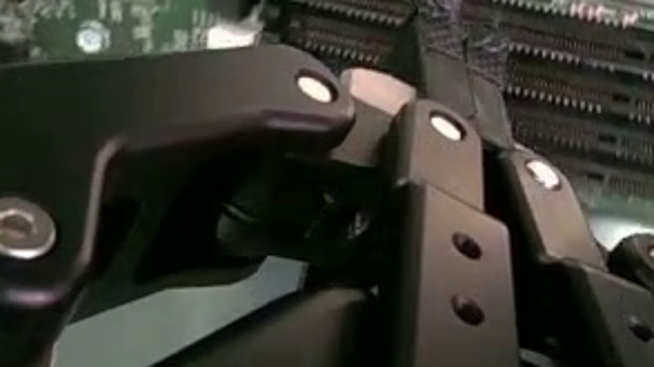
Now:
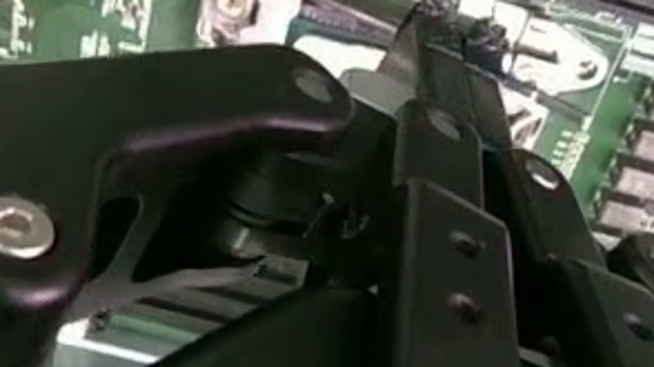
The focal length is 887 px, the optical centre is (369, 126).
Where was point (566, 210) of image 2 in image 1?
on the gripper
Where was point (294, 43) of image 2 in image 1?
out of view
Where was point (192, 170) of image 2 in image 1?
on the gripper
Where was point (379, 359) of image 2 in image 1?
on the gripper
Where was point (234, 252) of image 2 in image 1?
on the gripper
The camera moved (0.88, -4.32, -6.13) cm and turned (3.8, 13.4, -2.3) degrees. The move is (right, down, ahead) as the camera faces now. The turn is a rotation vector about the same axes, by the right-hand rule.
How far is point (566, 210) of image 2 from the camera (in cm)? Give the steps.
Same point in image 1: it moves with the camera, so can't triangulate
Estimated depth ≈ 11.9 cm
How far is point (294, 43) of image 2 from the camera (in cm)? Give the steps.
Same point in image 1: out of view, so can't triangulate
Estimated depth ≈ 19.9 cm
